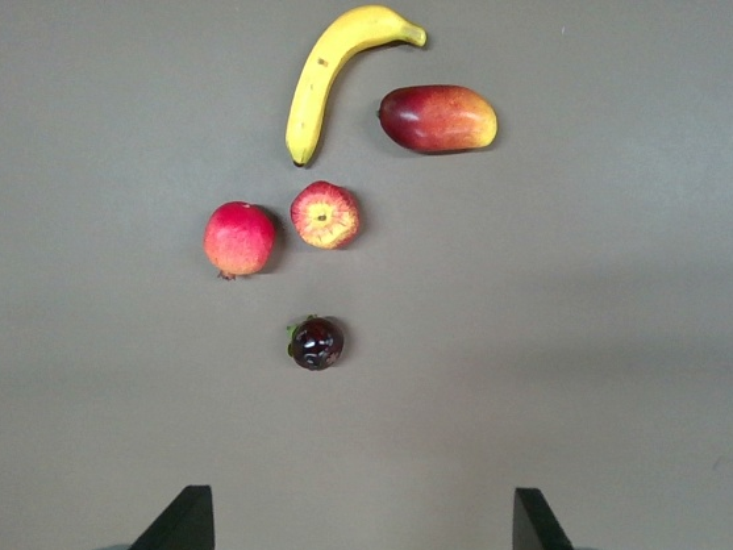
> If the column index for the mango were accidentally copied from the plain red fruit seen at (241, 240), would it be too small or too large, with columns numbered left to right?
too small
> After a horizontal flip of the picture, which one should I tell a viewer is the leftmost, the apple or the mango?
the mango
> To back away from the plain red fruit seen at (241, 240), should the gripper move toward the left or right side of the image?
right
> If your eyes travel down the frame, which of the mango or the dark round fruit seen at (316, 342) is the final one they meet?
the dark round fruit
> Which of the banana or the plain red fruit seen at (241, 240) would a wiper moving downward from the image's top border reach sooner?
the banana
